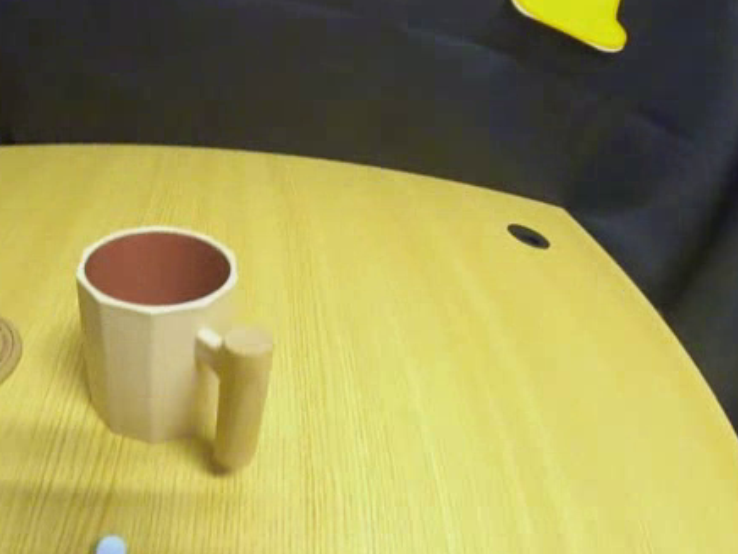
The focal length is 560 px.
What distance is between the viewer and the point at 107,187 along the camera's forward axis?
0.517m

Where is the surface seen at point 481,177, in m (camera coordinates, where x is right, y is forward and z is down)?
(0.162, 0.732, -0.155)

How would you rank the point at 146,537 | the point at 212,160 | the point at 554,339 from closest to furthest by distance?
the point at 146,537
the point at 554,339
the point at 212,160

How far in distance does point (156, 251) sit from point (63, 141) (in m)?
0.449

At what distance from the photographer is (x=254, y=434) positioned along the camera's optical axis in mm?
235

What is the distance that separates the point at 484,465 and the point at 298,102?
0.489 meters

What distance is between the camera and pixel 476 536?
0.869 ft

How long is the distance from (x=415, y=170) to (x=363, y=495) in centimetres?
53.6

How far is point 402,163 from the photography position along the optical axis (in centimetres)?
70.5

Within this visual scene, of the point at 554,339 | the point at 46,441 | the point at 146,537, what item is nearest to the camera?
the point at 146,537

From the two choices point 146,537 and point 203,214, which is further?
point 203,214

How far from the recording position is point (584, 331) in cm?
49.3

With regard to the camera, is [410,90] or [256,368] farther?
[410,90]

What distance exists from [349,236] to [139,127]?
12.16 inches

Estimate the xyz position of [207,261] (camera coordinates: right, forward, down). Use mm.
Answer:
(-83, 278, -10)

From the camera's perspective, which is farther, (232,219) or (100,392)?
(232,219)

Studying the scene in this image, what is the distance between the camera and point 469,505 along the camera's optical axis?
282mm

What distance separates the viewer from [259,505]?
0.244 metres

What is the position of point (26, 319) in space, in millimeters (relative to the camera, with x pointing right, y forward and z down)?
(-228, 316, 26)

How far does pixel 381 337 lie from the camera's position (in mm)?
392

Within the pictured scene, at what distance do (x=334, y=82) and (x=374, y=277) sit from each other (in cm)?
29.3

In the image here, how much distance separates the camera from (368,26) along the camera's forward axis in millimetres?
561

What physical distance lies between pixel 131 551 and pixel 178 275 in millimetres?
167
